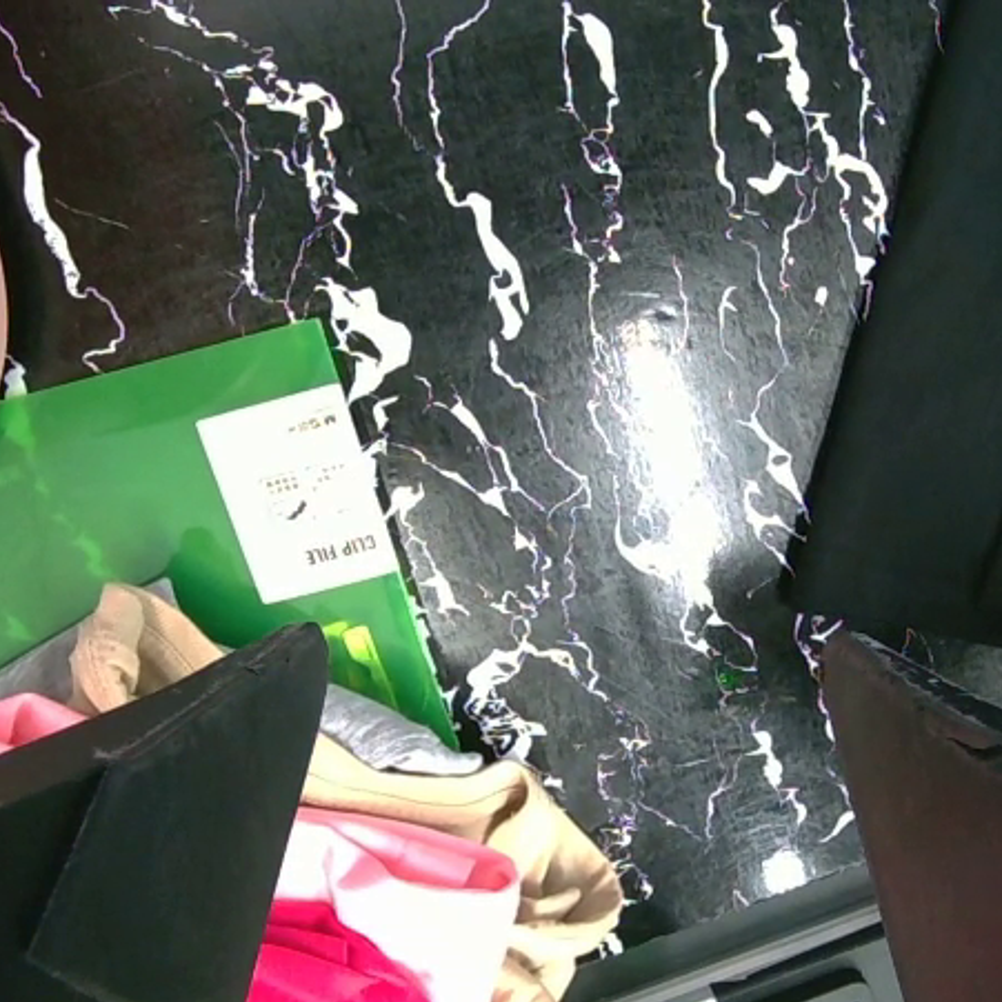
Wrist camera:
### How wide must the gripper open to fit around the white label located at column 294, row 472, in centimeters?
roughly 5.3 centimeters

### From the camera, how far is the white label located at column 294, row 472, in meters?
roughly 0.309 meters

